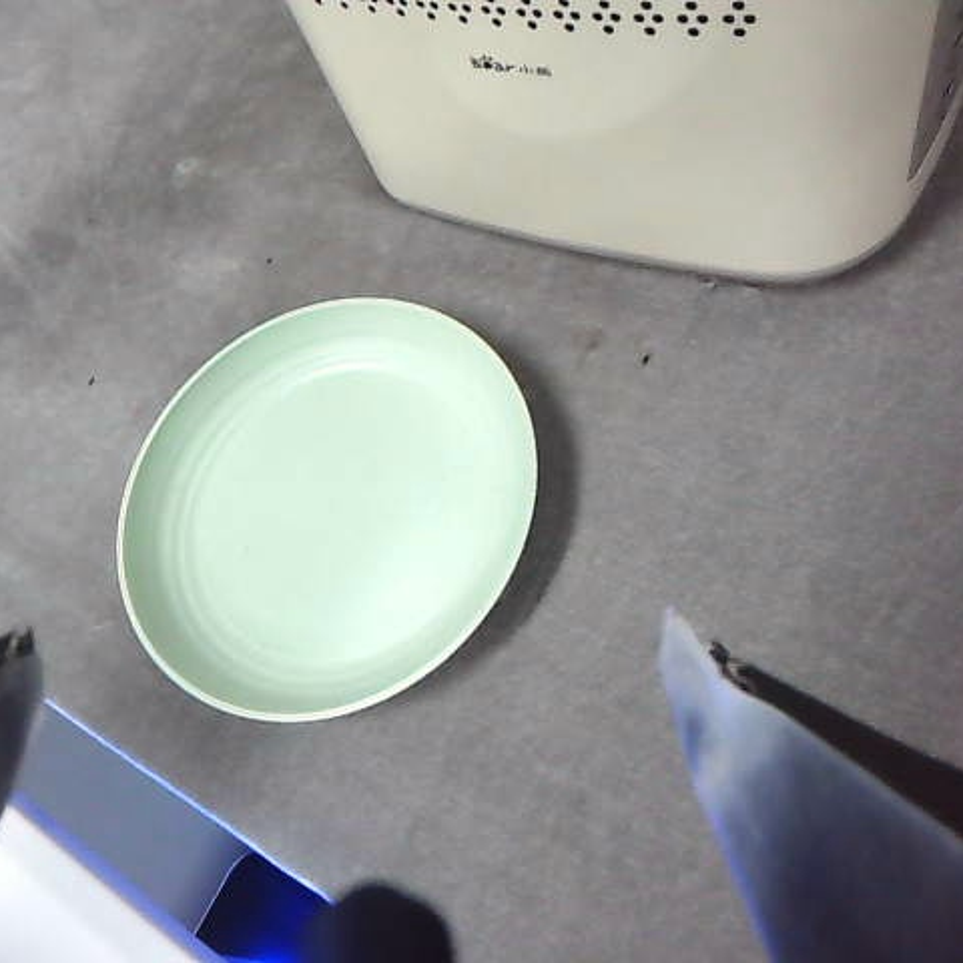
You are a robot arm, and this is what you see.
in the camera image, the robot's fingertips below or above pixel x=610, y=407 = Below.
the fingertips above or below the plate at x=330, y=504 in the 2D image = Below.
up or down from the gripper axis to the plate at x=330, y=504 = Down.
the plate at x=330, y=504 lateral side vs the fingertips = Left.
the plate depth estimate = 16 in.
